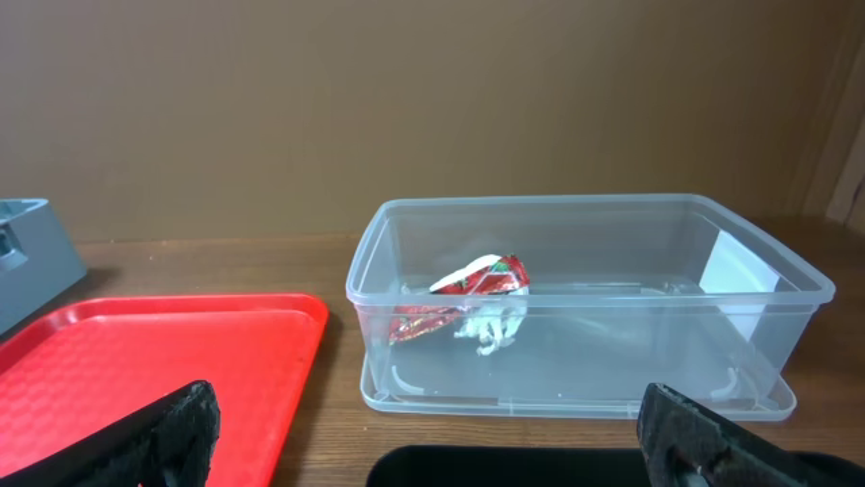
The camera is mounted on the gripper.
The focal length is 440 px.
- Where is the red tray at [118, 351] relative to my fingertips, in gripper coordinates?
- left: 29.5 centimeters, then down: 19.3 centimeters, then forward: 25.6 centimeters
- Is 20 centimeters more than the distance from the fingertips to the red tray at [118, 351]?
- no
